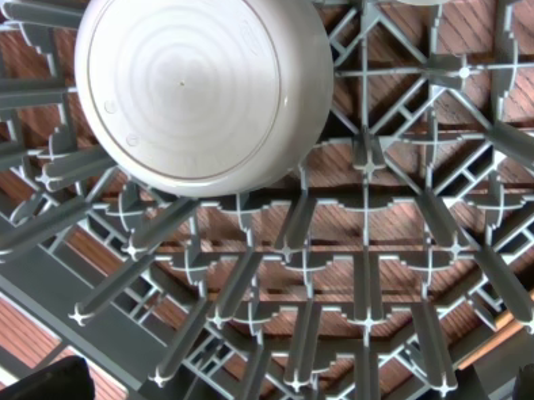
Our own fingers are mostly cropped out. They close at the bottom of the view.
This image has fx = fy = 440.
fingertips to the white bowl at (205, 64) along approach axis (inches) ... 4
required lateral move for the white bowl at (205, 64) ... left
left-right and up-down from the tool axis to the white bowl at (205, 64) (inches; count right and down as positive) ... (-2, -2)
